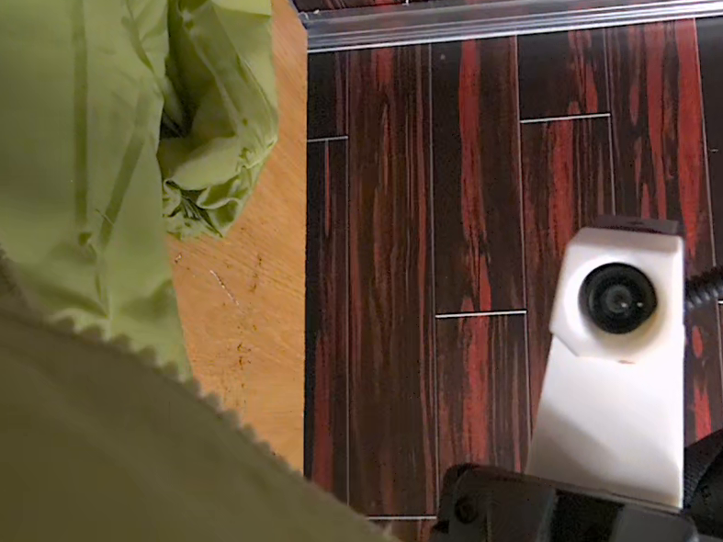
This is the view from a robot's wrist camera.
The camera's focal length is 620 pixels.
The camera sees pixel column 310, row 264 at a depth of 82.1 centimeters.
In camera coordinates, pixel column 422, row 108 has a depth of 81.9 centimeters.
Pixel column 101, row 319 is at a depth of 38.5 centimeters.
